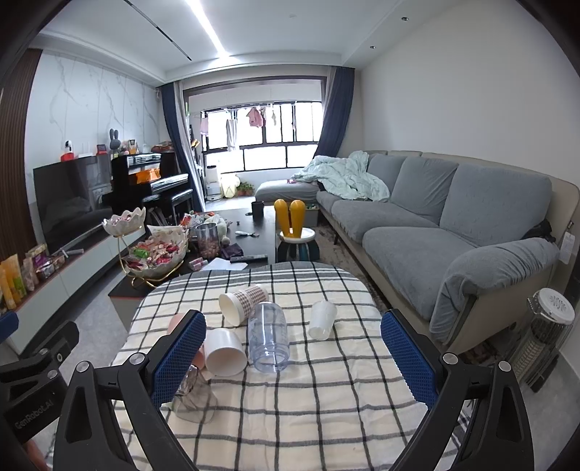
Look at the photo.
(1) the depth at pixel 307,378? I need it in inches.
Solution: 12.5 inches.
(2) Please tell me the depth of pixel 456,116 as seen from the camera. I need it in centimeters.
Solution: 116.3 centimeters.
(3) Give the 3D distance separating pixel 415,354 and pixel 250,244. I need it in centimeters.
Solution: 102.8 centimeters.
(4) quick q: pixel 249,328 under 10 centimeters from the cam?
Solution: No.
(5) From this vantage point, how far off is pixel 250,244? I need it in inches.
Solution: 42.0 inches.
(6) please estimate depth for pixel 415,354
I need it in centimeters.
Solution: 7.1 centimeters.
